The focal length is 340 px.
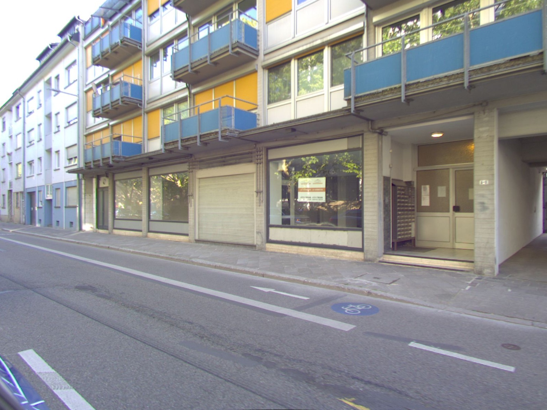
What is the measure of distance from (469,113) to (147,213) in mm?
14214

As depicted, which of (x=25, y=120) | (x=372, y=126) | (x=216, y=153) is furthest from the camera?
(x=25, y=120)

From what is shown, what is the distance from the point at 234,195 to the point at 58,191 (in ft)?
67.2

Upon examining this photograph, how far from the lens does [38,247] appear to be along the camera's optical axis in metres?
15.0

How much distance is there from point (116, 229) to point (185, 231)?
6.73 m

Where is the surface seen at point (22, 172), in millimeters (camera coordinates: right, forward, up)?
(-24281, 33443, 3035)

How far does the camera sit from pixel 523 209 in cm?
1074

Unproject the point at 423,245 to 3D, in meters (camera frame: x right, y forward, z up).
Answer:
(4.51, 10.18, -1.19)

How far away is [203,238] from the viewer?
13.7 metres

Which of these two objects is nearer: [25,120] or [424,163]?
[424,163]

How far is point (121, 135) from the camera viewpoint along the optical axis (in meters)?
16.1

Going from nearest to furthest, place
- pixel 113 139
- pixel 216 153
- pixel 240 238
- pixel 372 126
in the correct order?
pixel 372 126
pixel 240 238
pixel 216 153
pixel 113 139

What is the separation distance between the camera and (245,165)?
1199 cm

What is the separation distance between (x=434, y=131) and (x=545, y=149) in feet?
14.9

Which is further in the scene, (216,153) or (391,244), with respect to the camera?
(216,153)

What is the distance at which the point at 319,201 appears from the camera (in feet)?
32.7

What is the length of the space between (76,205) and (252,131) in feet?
55.6

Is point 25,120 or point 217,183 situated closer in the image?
point 217,183

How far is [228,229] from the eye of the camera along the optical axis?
12.6m

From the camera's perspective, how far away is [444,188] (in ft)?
32.2

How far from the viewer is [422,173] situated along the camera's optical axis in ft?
33.7

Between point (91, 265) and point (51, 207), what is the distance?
20871 millimetres

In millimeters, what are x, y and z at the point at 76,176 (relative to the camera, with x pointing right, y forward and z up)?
(-13157, 23072, 1828)
